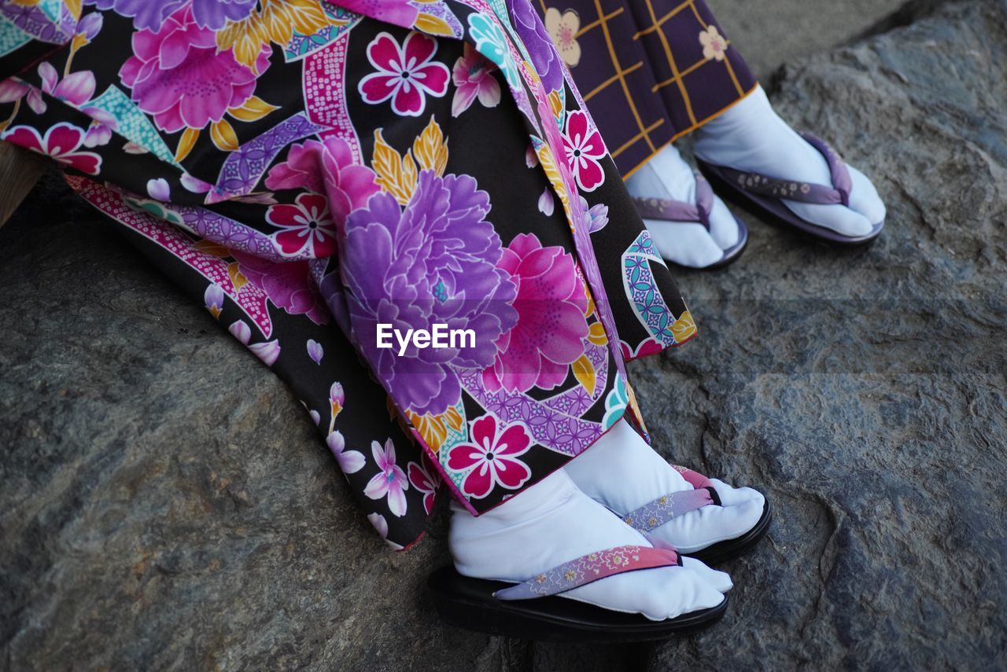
What depth would a depth sensor at the camera report for the black sandal sole at pixel 550,615? Answer: The depth at the black sandal sole at pixel 550,615 is 1101 mm.
How far is the spot at pixel 627,233 from where the picture was taken? Answer: The spot at pixel 627,233 lies at roughly 1182 mm from the camera.
Can you tell how far the purple sandal strap at pixel 590,571 is from the camera? Answer: The depth of the purple sandal strap at pixel 590,571 is 1099 mm.
Find the real distance, not the image one, between the purple sandal strap at pixel 590,571 and the black sandal sole at pixel 550,615. Answer: Measured in 3D, the distance from the purple sandal strap at pixel 590,571 to the black sandal sole at pixel 550,615 is 47 mm.
Which is farther away in this picture, the spot at pixel 250,139 or the spot at pixel 970,502? Answer: Seen from the camera, of the spot at pixel 250,139 and the spot at pixel 970,502 the further one is the spot at pixel 970,502.
i need the depth for the spot at pixel 598,479 Answer: From the lens, the spot at pixel 598,479 is about 1189 mm away.
What's the length of the vector from the spot at pixel 250,139 to the spot at pixel 627,233? Answer: The spot at pixel 250,139 and the spot at pixel 627,233 sit about 335 mm from each other.
